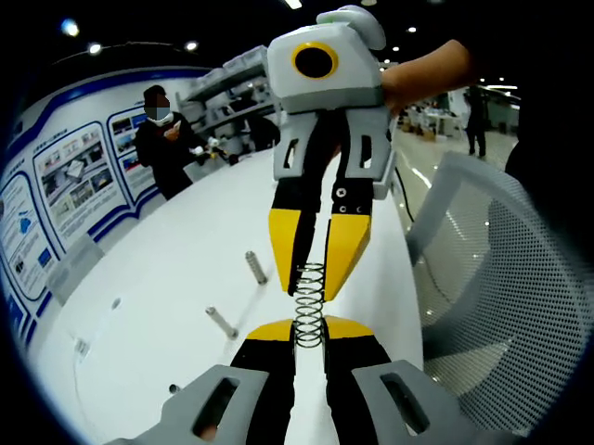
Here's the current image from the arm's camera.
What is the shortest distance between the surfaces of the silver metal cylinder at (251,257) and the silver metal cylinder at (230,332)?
0.084 m
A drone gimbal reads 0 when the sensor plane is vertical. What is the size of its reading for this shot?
29°
